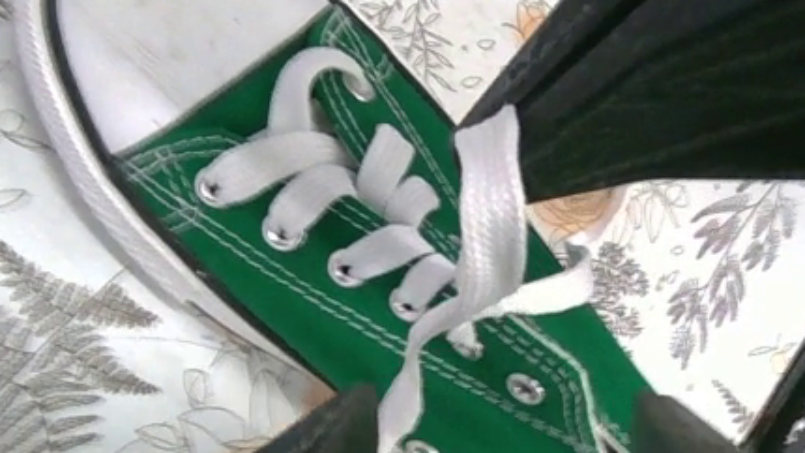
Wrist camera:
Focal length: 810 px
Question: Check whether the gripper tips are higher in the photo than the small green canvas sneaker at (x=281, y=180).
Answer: no

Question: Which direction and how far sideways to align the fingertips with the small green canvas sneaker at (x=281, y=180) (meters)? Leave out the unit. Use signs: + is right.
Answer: -0.053

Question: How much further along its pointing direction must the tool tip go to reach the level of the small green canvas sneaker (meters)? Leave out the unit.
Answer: 0.063

